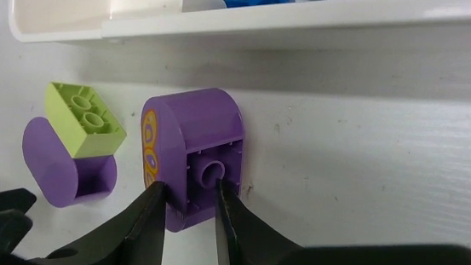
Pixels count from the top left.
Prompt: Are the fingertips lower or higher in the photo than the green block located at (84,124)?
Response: Lower

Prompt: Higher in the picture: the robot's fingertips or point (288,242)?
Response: The robot's fingertips

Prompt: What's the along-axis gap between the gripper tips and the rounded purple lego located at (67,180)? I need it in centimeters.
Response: 3.0 cm

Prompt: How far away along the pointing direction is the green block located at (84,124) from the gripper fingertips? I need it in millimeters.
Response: 56 mm

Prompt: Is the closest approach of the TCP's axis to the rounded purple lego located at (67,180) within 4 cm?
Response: No

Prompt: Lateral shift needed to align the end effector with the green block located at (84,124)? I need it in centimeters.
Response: Left 6.4 cm

